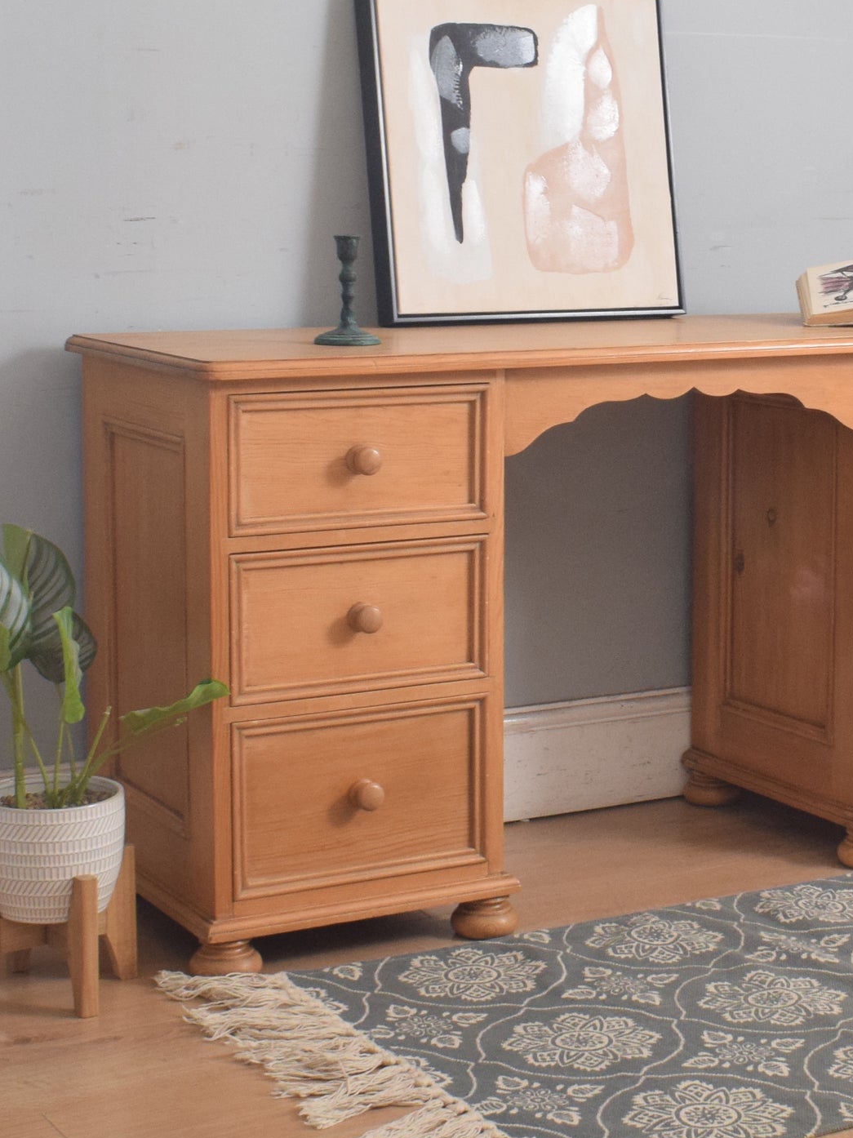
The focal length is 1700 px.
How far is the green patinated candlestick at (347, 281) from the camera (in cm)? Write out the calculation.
Endpoints: (347, 235), (347, 346)
Physical span ≈ 14.4 cm
Span in pixels = 346 - 235 = 111 px
Depth = focal length * physical span / span in pixels = 1700 * 14.4 / 111 = 220.5 cm
